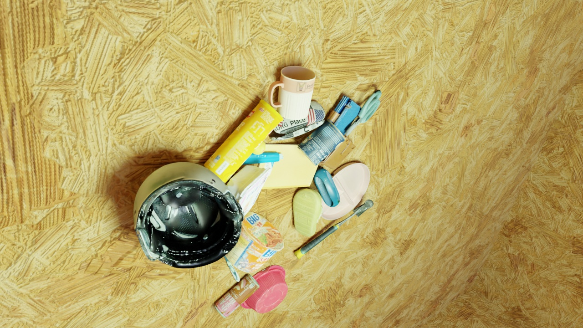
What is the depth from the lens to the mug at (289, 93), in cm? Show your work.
Opposite edges: (291, 65), (291, 120)
Real size across the line of sight ≈ 12.9 cm
Size in the image = 120 − 65 = 55 px
Focal length ≈ 420 px
Depth = focal length × real size / size in the image = 420 × 12.9 / 55 = 98.5 cm
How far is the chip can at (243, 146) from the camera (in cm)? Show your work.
Opposite edges: (273, 107), (214, 173)
Real size across the line of sight ≈ 21.0 cm
Size in the image = √((273 − 214)² + (173 − 107)²) = 89 px
Depth = focal length × real size / size in the image = 420 × 21.0 / 89 = 99.1 cm
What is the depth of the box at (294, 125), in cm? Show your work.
Opposite edges: (271, 140), (322, 107)
Real size across the line of sight ≈ 15.6 cm
Size in the image = √((322 − 271)² + (140 − 107)²) = 61 px
Depth = focal length × real size / size in the image = 420 × 15.6 / 61 = 107.4 cm
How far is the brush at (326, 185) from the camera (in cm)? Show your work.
Opposite edges: (317, 169), (336, 206)
Real size across the line of sight ≈ 12.7 cm
Size in the image = √((336 − 317)² + (206 − 169)²) = 42 px
Depth = focal length × real size / size in the image = 420 × 12.7 / 42 = 127.0 cm
